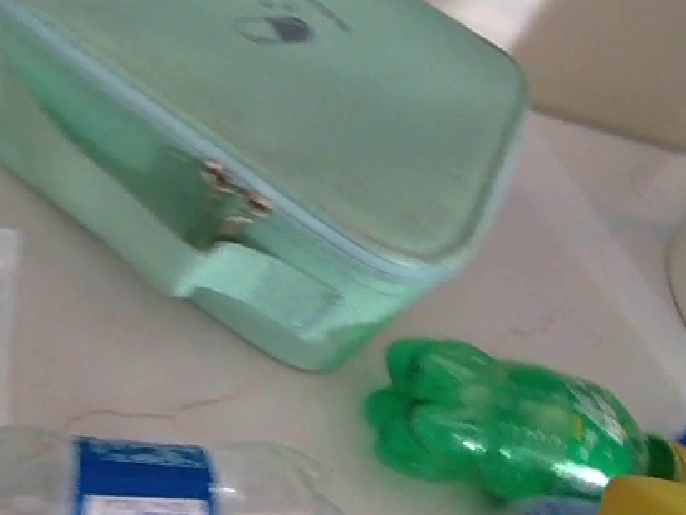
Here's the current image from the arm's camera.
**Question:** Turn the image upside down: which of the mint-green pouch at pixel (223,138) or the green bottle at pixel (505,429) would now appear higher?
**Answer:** the green bottle

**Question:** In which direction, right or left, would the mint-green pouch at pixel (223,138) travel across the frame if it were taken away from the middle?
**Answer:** left

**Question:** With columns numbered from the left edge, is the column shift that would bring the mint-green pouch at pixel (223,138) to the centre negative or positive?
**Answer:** positive

